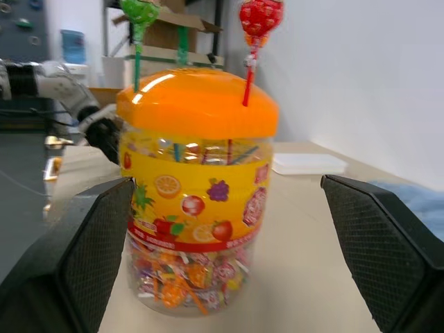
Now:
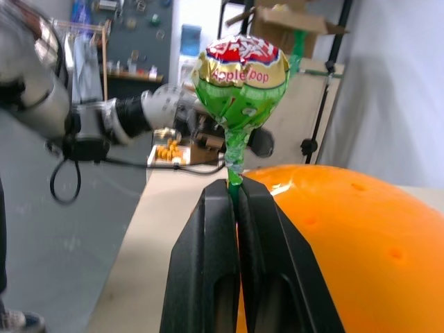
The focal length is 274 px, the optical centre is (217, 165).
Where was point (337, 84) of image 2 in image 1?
hidden
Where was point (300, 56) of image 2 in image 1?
[186, 49]
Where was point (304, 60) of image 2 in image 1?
[190, 53]
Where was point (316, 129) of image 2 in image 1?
hidden
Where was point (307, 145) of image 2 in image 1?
hidden
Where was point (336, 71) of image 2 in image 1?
[217, 61]
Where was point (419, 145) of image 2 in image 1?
[286, 114]
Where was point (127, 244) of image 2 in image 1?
[61, 200]
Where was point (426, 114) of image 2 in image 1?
[286, 89]
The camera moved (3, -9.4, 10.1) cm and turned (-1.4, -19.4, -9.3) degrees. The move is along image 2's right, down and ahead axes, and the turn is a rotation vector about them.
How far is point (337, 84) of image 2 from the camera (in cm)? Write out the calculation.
Match in image 1: hidden, so can't triangulate
Estimated depth ≈ 102.7 cm
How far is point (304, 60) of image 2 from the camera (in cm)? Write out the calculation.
Match in image 1: (190, 53)
Lens distortion: small
Without the rotation = (190, 53) rotated by (1.4, 19.4, 9.3) degrees = (304, 46)
Disparity in y = 46 - 60 = -14 px
Pixels from centre = 46 - 165 = -119 px
Depth = (focal length × move down - pixels from centre × move ahead) / disparity = (274 × (-9.4) - (-119) × 10.1) / (-14) = (-2575.6 - (-1201.9)) / (-14) = -1373.7 / (-14) = 98.1 cm
